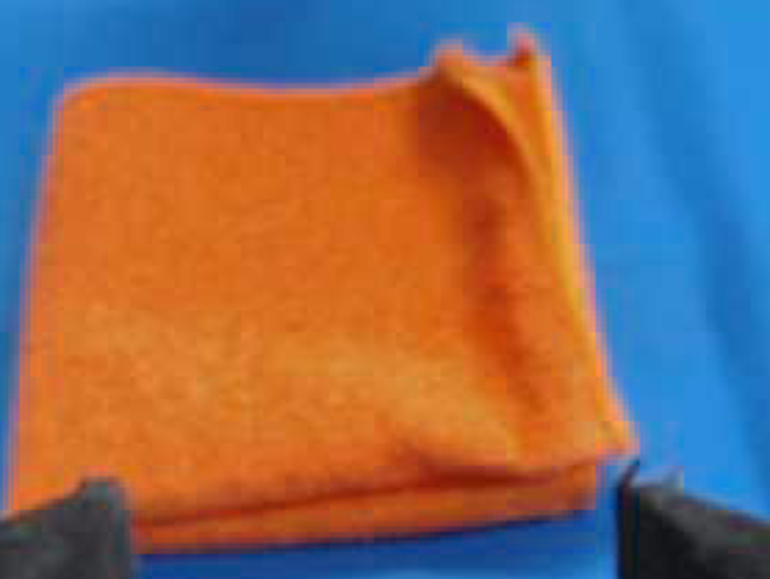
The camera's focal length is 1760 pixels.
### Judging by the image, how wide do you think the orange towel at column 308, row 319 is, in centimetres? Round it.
14 centimetres

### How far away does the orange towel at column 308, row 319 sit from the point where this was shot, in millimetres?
439 millimetres

